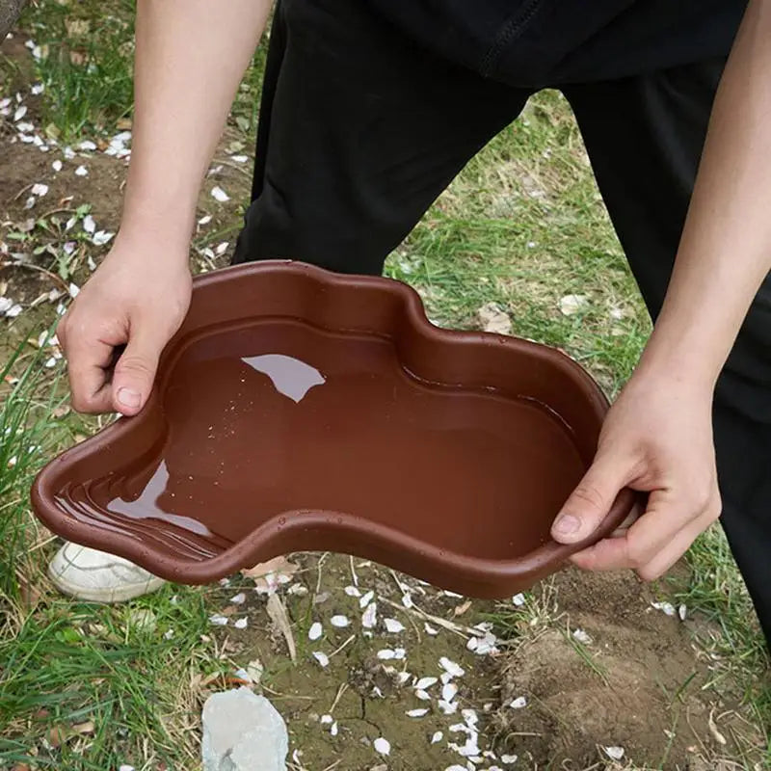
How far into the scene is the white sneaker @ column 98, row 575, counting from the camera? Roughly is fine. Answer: ~139 centimeters
